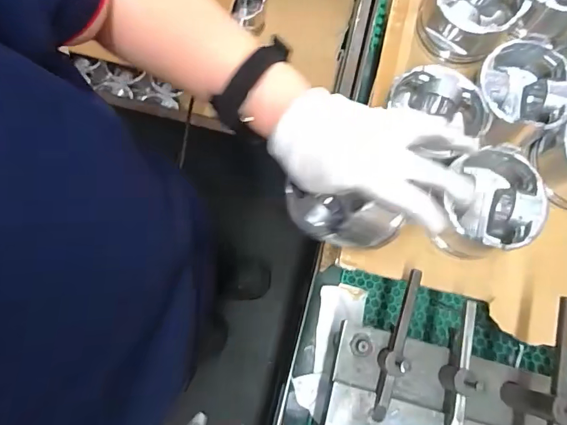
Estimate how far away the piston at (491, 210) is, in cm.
44.4
